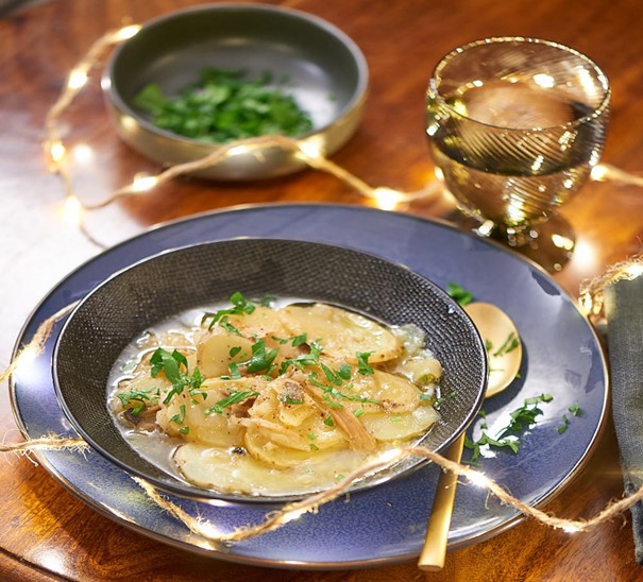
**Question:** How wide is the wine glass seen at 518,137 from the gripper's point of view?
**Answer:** 92 millimeters

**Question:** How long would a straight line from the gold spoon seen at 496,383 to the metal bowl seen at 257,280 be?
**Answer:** 130 millimeters

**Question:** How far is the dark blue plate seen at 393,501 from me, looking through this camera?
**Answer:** 604 millimeters

